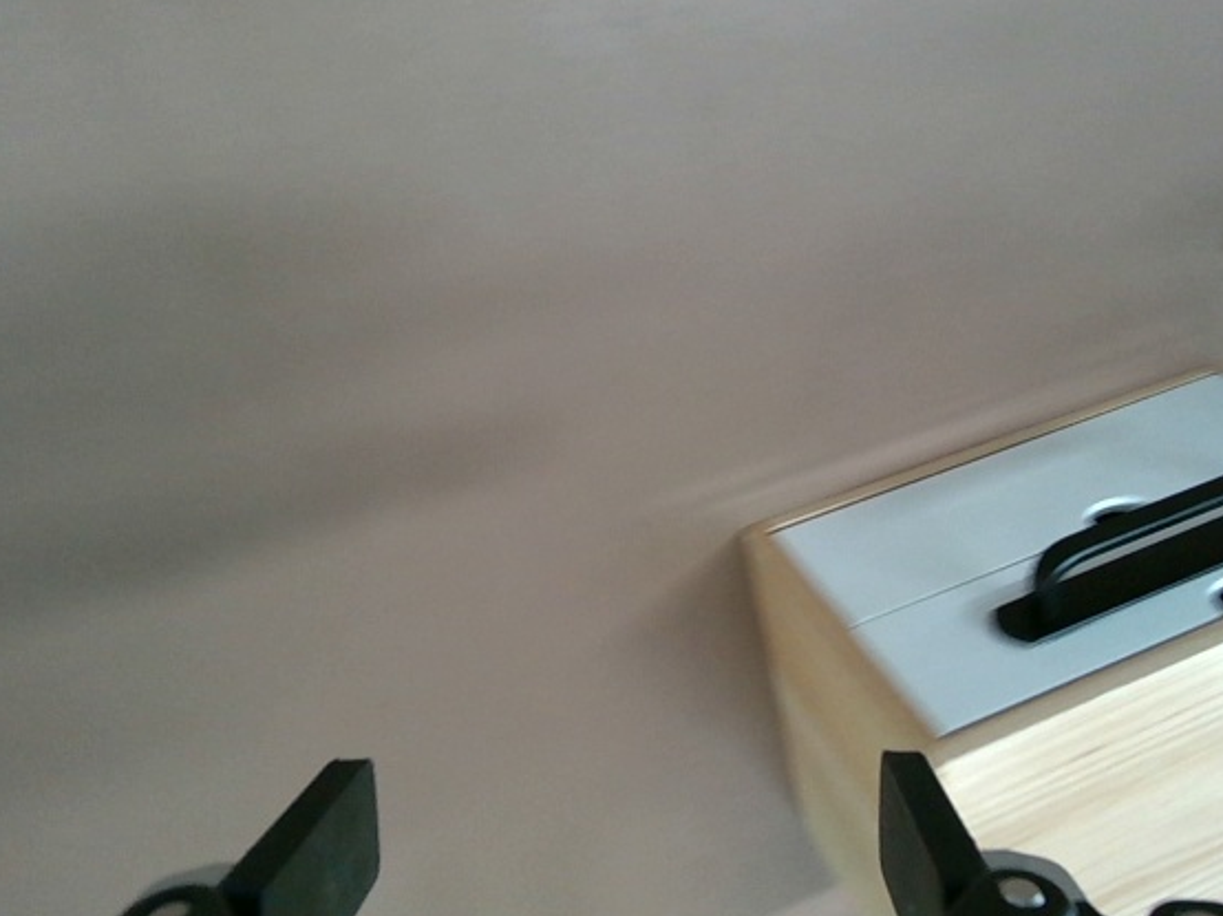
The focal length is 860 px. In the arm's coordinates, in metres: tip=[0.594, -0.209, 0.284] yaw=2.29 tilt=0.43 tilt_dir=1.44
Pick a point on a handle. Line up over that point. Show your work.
Handle: pixel (1186, 546)
Spot straight below the gripper: (488, 353)
Offset right in the image ≈ 0.289 m
Offset up in the image ≈ -0.077 m
Image right, in the arm's axes = (cos(yaw), sin(yaw)) = (cos(2.29), sin(2.29)) = (-0.659, 0.752)
Image up, in the arm's axes = (-sin(yaw), cos(yaw)) = (-0.752, -0.659)
Move = offset right × image right + offset up × image up = 0.289 × (-0.659, 0.752) + (-0.077) × (-0.752, -0.659) = (-0.133, 0.268) m
New position = tip + move = (0.594, -0.209) + (-0.133, 0.268) = (0.461, 0.059) m
Distance to move = √((-0.133)² + 0.268²) = 0.299 m
Lined up already (within 0.02 m)? 0.299 ≥ 0.02, so no
